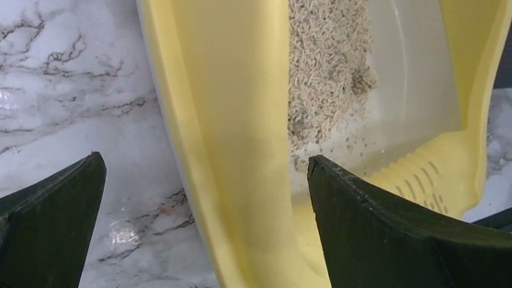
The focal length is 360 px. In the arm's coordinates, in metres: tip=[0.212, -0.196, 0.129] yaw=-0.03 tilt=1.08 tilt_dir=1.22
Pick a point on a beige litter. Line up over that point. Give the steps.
Beige litter: at (331, 76)
Going straight down, the gripper lands at: (125, 163)
Gap right in the image ≈ 0.185 m
Gap up in the image ≈ 0.080 m
Image right, in the arm's axes = (cos(yaw), sin(yaw)) = (cos(-0.03), sin(-0.03)) = (1.000, -0.030)
Image up, in the arm's axes = (-sin(yaw), cos(yaw)) = (0.030, 1.000)
Move = gap right × image right + gap up × image up = 0.185 × (1.000, -0.030) + 0.080 × (0.030, 1.000) = (0.187, 0.074) m
Target = tip + move = (0.212, -0.196) + (0.187, 0.074) = (0.399, -0.122) m
Length of the move = √(0.187² + 0.074²) = 0.201 m
Lined up before moving (within 0.02 m)? 0.201 ≥ 0.02, so no
